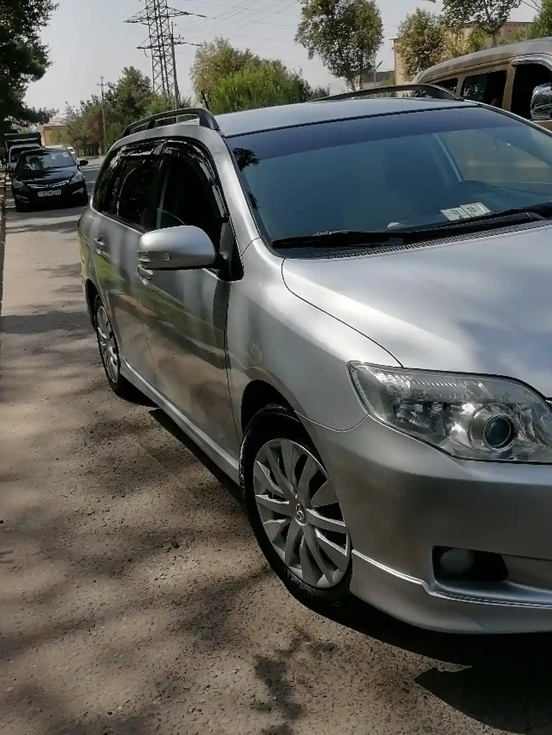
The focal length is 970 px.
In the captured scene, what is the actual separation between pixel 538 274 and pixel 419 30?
223 feet

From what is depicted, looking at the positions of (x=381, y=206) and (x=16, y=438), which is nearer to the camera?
(x=381, y=206)

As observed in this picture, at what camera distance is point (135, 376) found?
209 inches

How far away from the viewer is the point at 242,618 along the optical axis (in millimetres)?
3352

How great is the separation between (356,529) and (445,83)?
7655 mm

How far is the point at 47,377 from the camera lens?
23.0 ft

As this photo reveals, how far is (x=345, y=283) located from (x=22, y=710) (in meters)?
1.63

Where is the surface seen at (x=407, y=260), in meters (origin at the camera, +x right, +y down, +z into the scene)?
(0.43, -0.35, 3.14)

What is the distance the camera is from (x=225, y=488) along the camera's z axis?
4492 millimetres

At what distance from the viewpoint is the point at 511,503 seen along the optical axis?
242cm

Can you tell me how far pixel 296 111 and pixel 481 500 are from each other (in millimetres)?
2575

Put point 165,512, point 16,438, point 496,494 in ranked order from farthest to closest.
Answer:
1. point 16,438
2. point 165,512
3. point 496,494

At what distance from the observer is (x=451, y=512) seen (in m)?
2.47

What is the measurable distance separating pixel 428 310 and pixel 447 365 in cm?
27

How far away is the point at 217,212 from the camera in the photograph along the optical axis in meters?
3.79

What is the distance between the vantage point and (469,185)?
3.79m

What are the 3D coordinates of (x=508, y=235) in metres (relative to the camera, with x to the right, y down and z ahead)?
(0.80, -0.46, 3.32)

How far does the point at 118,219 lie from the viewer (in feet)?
17.5

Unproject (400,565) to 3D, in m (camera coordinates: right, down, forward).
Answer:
(0.34, 0.53, 2.63)

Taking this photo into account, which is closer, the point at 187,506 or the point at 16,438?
the point at 187,506

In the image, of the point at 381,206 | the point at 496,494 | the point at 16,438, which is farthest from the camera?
the point at 16,438

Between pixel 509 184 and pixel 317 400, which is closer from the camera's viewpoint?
pixel 317 400

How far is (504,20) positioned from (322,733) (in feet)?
183
